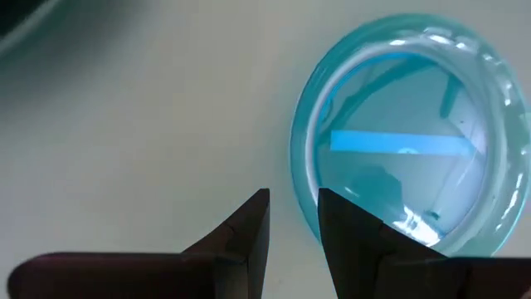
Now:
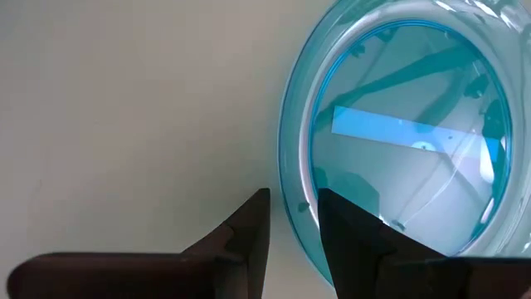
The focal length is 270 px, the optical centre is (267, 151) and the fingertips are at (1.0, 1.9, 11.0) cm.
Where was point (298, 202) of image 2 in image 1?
[307, 199]
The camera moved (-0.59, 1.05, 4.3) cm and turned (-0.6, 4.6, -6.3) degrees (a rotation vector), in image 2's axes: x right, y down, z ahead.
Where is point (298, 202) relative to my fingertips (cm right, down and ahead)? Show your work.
Match in image 1: (307, 199)
Lens distortion: small
Without the rotation = (307, 199) rotated by (0.6, -4.6, 6.3) degrees = (280, 199)
Shift in x = 280 - 298 = -18 px
Pixels from centre = 280 - 267 = 13 px
Depth = (focal length * move right - pixels from centre * move ahead) / shift = (270 * (-0.59) - 13 * 4.3) / (-18) = (-159.3 - 55.9) / (-18) = -215.2 / (-18) = 12.0 cm
Right of the camera = (x - centre x) * depth / focal length = (298 - 267) * 12.0 / 270 = 1.4 cm
Down from the camera = (y - centre y) * depth / focal length = (202 - 151) * 12.0 / 270 = 2.3 cm
Offset = (right, down, depth) - fingertips = (1.4, 2.3, 12.0) - (1.0, 1.9, 11.0) = (0.4, 0.4, 1.0) cm
Would closing now pinch that exact spot? maybe
